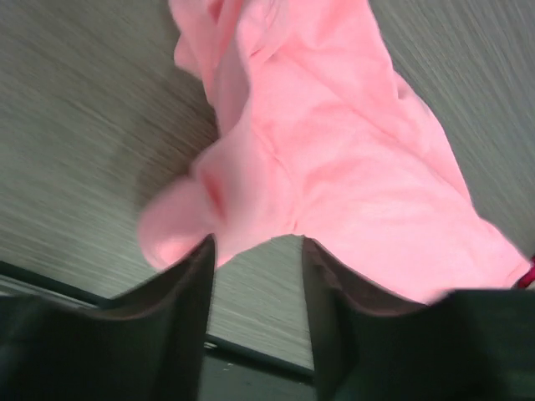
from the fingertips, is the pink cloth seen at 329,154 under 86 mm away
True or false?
False.
